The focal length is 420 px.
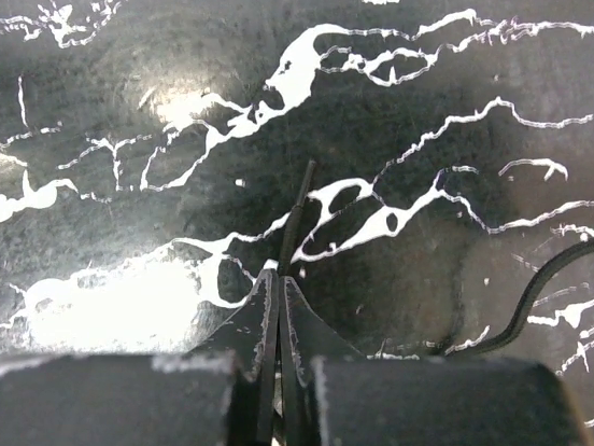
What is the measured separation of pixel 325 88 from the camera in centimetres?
15.1

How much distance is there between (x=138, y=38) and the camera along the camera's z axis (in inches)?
5.62

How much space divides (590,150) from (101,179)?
0.18 m

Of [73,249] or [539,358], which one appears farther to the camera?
[539,358]

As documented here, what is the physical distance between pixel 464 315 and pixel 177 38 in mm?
145

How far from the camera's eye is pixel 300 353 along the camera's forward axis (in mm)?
81

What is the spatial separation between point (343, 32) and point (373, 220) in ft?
0.22

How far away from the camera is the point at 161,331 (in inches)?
5.84

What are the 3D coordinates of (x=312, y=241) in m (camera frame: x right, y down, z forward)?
(0.006, 0.007, 0.153)

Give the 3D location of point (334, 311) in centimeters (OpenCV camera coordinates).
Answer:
(1.4, 3.3, 15.5)

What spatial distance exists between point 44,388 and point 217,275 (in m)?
0.12

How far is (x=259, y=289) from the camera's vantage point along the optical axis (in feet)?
0.41

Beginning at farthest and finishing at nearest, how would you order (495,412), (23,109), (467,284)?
(467,284)
(23,109)
(495,412)

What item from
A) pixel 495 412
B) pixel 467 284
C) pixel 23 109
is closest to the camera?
pixel 495 412

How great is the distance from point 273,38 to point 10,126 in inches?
3.75

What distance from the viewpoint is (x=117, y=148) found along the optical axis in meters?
0.14

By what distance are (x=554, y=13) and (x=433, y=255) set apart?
0.10m

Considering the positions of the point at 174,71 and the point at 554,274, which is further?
the point at 554,274

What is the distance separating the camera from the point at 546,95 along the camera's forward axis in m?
0.16

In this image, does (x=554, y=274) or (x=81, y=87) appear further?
(x=554, y=274)

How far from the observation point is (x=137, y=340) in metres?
0.15

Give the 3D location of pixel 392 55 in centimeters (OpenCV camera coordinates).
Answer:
(3.4, -6.0, 15.3)

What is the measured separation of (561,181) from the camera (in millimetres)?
163
